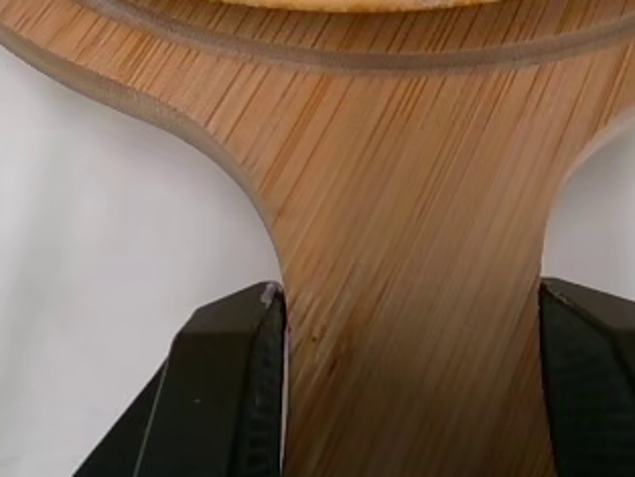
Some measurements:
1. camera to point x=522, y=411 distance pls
approximately 3.5 inches
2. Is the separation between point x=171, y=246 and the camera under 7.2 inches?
yes
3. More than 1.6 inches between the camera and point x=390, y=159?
yes
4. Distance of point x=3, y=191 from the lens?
approximately 4.9 inches
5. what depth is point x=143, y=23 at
approximately 4.2 inches
